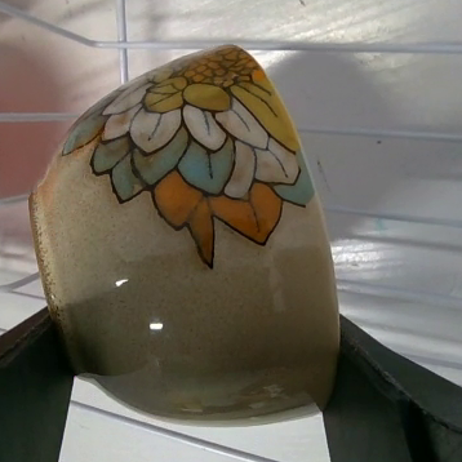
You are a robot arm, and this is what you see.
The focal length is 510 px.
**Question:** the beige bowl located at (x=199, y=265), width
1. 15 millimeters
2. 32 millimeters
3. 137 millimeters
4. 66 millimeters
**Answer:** 4

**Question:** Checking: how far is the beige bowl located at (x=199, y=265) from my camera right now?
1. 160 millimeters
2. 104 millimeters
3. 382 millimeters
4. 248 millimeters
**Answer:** 2

